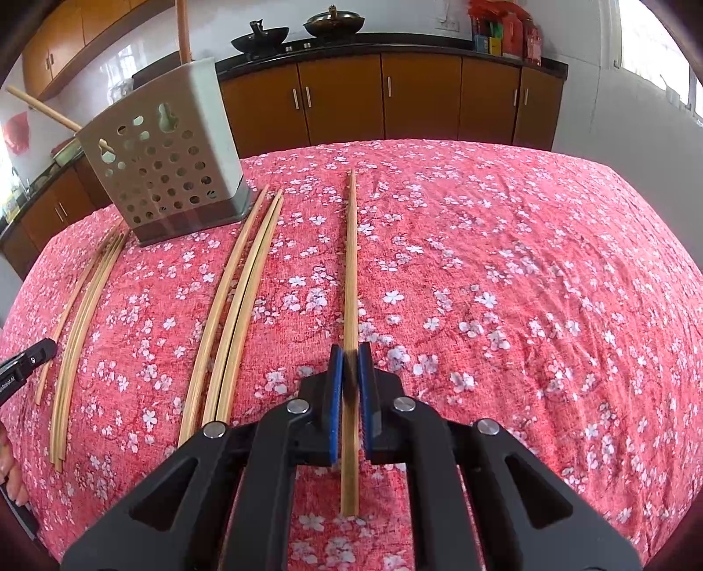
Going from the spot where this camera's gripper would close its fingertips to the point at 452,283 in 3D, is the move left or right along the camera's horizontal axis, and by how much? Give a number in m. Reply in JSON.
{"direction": "right", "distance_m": 0.056}

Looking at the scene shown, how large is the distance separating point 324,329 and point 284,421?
70mm

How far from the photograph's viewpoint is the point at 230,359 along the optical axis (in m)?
0.12

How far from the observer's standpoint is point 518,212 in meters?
0.19

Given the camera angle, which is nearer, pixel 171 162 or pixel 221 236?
pixel 171 162

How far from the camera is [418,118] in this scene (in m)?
1.10

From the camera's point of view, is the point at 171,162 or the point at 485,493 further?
the point at 171,162

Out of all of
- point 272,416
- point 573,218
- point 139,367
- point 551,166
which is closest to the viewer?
point 272,416

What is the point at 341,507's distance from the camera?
79 millimetres

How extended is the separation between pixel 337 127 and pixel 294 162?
1.03 meters

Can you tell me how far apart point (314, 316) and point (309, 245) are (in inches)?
2.25

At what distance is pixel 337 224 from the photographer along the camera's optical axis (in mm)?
190

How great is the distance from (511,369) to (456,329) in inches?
1.41

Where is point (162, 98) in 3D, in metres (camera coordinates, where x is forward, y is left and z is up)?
(0.113, 0.124, 0.123)

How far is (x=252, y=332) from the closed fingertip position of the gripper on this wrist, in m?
0.06

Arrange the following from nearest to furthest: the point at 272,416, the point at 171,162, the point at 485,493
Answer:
the point at 485,493, the point at 272,416, the point at 171,162

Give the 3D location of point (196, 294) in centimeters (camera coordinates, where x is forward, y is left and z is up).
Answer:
(15.7, 10.1, -0.6)

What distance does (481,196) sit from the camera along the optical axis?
206 mm

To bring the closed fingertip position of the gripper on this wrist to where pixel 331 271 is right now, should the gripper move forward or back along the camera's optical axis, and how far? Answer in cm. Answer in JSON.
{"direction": "forward", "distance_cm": 3.1}

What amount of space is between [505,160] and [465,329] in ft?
0.82

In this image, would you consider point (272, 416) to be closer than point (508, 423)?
Yes

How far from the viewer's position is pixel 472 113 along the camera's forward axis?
1074 millimetres

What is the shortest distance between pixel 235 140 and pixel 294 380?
4.274 ft

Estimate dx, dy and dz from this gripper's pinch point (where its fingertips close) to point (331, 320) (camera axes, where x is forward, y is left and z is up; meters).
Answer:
(0.009, 0.011, 0.019)

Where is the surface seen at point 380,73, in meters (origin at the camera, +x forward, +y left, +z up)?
(0.914, -0.129, 0.929)

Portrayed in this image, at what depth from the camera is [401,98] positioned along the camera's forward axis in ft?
3.33

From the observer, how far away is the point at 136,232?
19.4 cm
